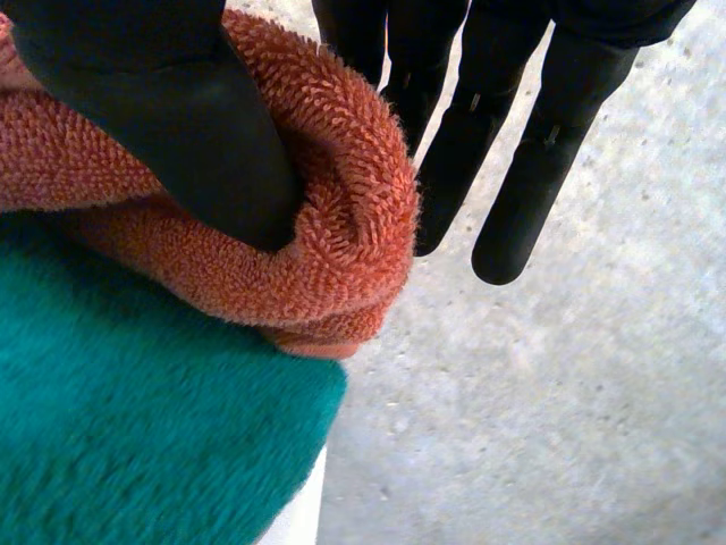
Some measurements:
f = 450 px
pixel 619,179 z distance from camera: 50.5 cm
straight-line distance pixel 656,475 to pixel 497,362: 25.9 cm
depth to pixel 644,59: 48.6 cm
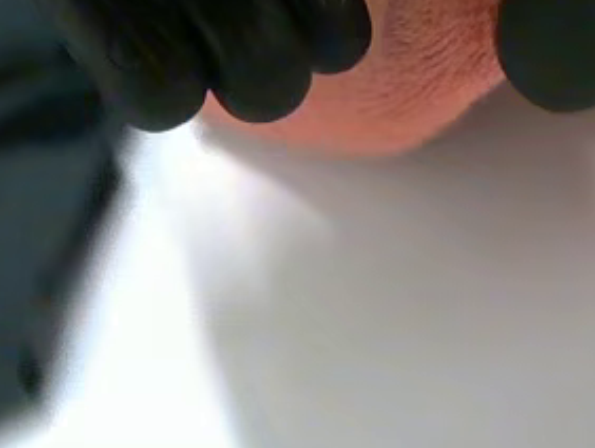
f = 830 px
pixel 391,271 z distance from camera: 19.5 cm
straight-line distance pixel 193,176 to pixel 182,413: 6.9 cm
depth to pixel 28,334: 22.6 cm
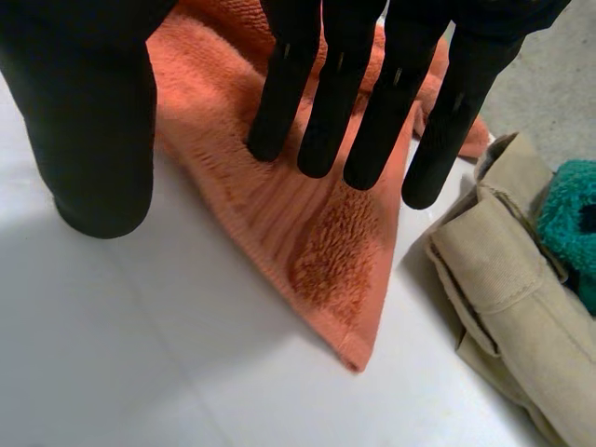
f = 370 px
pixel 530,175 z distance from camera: 21.5 cm
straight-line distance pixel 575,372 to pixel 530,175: 12.4 cm
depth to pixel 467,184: 29.1 cm
